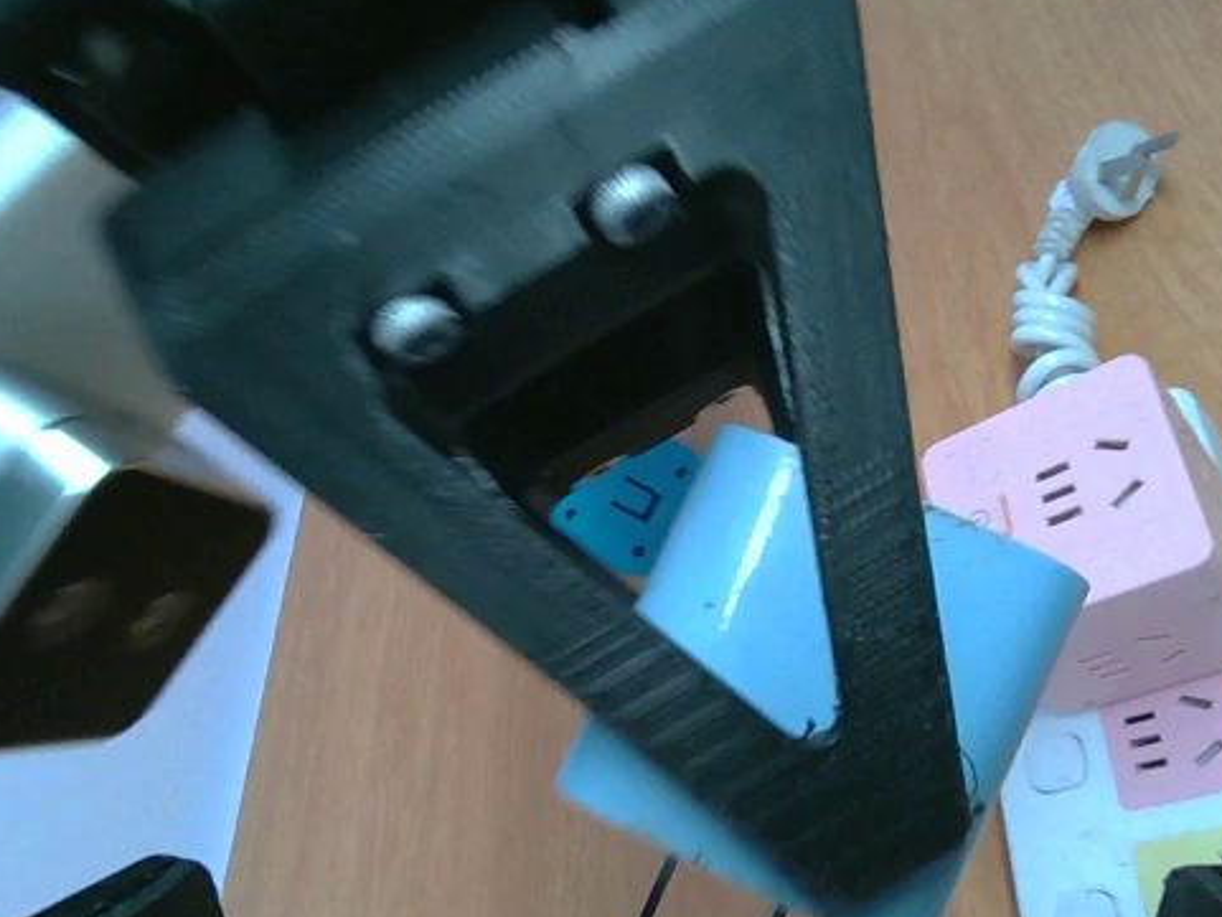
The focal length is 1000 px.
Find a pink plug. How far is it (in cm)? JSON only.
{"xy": [1088, 473], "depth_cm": 22.8}
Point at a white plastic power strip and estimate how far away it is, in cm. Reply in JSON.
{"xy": [1073, 831], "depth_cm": 25.7}
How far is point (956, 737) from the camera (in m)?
0.087
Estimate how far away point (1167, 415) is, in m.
0.222
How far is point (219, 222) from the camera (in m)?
0.078
